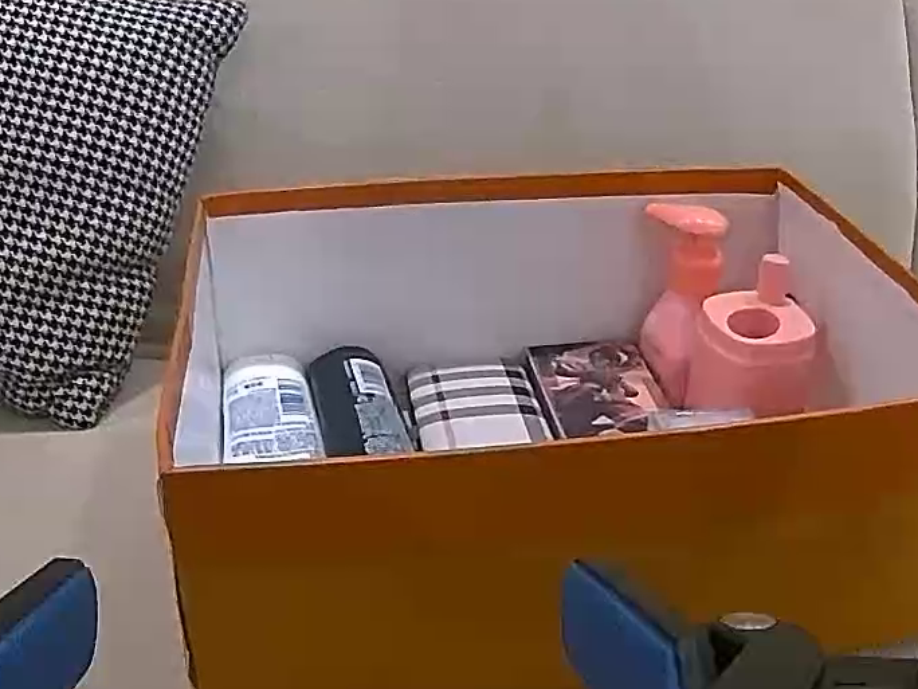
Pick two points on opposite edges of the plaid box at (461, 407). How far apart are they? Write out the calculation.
Physical size: about 6.0 cm
Edges: (409, 413), (536, 400)
Apparent size = sqrt((536 - 409)^2 + (413 - 400)^2) = 128 px
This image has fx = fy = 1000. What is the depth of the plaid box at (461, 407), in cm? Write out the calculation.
Depth = focal length * physical size / apparent size = 1000 * 6.0 / 128 = 46.9 cm
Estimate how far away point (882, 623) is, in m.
0.32
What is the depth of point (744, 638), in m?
0.10
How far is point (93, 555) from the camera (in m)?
0.42
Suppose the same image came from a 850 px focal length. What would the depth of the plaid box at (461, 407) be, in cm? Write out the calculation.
Depth = focal length * physical size / apparent size = 850 * 6.0 / 128 = 39.8 cm
